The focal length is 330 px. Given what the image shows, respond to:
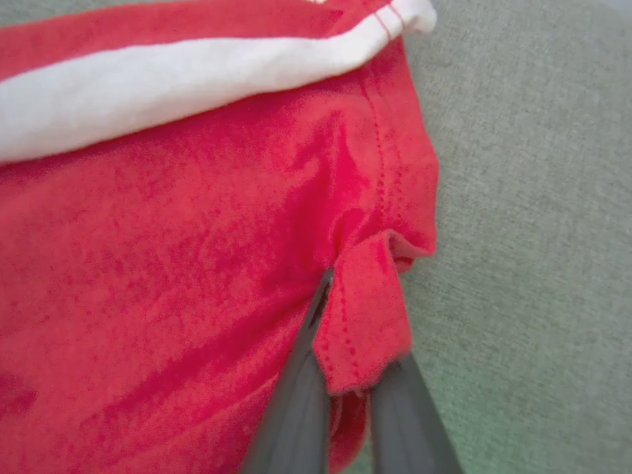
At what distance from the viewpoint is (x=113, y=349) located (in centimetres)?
9.0

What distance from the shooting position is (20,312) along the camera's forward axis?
91 mm

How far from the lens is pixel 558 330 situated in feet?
0.318

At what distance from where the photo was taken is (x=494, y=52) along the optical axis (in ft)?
0.388

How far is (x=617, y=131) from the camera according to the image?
113 mm

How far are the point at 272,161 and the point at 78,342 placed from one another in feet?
0.230

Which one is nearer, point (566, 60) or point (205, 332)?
point (205, 332)

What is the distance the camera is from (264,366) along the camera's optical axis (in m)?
0.091

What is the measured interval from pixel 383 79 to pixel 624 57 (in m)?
0.114

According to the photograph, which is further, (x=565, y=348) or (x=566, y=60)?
(x=566, y=60)

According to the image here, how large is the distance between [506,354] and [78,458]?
4.69 inches

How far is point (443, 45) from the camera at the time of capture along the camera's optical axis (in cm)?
11.8

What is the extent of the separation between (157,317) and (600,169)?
0.154 metres

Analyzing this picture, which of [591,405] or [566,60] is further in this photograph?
[566,60]

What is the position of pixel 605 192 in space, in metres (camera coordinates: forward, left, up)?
(0.107, -0.105, 0.016)

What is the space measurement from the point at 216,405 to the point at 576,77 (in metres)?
0.170

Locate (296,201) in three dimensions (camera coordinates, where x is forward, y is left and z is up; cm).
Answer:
(9.6, 0.6, 1.0)

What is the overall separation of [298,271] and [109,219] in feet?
0.174

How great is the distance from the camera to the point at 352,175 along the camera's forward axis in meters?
0.094

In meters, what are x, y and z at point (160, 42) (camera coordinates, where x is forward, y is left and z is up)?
(0.098, 0.045, 0.056)

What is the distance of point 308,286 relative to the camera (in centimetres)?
9.5
